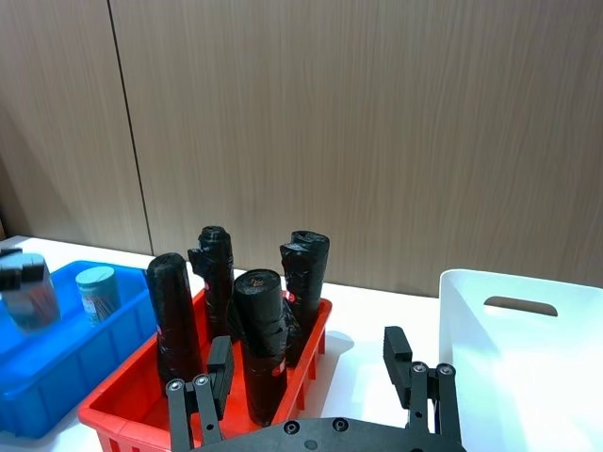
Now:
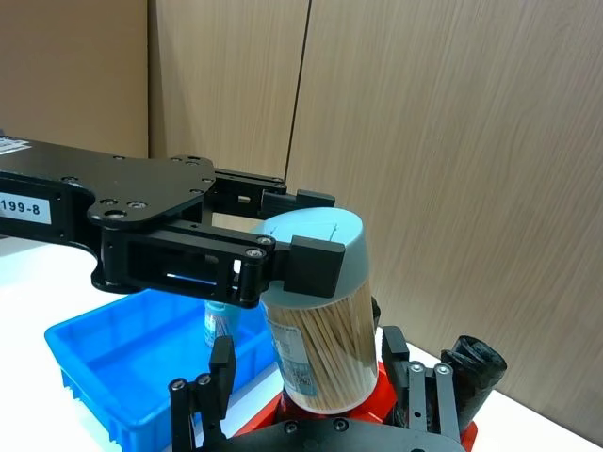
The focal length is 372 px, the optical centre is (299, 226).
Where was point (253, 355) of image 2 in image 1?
[136, 313]
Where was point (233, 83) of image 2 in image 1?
[58, 87]
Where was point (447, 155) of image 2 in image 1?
[262, 103]
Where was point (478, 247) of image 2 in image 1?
[309, 172]
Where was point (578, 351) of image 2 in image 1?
[401, 230]
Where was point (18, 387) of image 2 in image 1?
out of view
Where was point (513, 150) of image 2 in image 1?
[308, 85]
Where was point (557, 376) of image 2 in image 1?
[395, 255]
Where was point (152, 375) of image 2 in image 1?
[37, 369]
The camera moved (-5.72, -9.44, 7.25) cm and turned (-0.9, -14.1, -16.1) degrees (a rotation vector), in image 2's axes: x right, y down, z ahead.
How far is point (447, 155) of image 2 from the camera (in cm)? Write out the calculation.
Same point in image 1: (262, 103)
Lens distortion: small
Corrected for the turn = (262, 103) rotated by (0.9, 14.1, 16.1) degrees = (390, 102)
Shift in x = 390 - 447 = -57 px
Pixels from centre = 390 - 299 = 91 px
Depth = (focal length * move right - pixels from centre * move ahead) / shift = (372 * (-5.72) - 91 * 7.25) / (-57) = (-2127.84 - 659.75) / (-57) = -2787.59 / (-57) = 48.9 cm
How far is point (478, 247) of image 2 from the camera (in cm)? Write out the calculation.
Same point in image 1: (309, 172)
Lens distortion: small
Corrected for the turn = (309, 172) rotated by (0.9, 14.1, 16.1) degrees = (418, 182)
Shift in y = 182 - 247 = -65 px
Pixels from centre = 182 - 226 = -44 px
Depth = (focal length * move down - pixels from centre * move ahead) / shift = (372 * (-9.44) - (-44) * 7.25) / (-65) = (-3511.68 - (-319)) / (-65) = -3192.68 / (-65) = 49.1 cm
